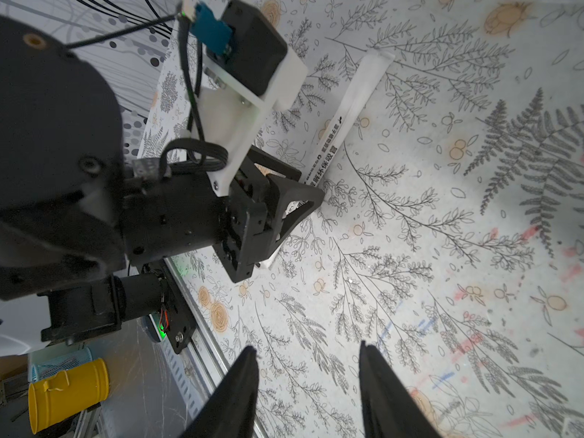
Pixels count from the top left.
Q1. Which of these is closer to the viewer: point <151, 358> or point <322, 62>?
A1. Point <322, 62>.

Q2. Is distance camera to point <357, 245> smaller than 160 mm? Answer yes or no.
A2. No.

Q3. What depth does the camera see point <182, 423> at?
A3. Approx. 404 mm.

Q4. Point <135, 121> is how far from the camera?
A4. Approx. 552 mm.

